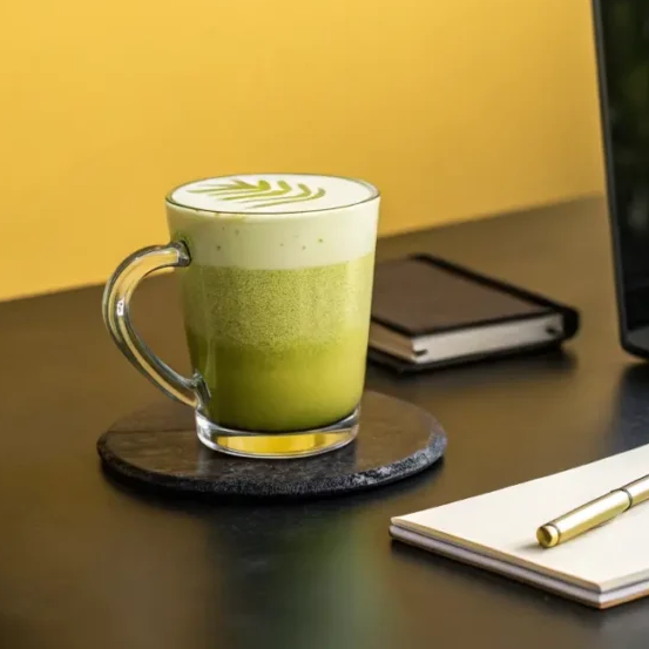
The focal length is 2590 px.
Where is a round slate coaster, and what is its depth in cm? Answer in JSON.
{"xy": [225, 475], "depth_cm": 99.6}
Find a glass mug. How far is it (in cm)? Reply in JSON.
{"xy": [263, 308], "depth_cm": 100.0}
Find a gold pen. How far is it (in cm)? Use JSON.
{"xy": [624, 497], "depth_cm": 95.7}
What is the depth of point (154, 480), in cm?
99.8
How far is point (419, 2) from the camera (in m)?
1.545
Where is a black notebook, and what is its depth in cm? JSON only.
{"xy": [455, 316], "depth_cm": 117.9}
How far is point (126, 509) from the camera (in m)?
0.986
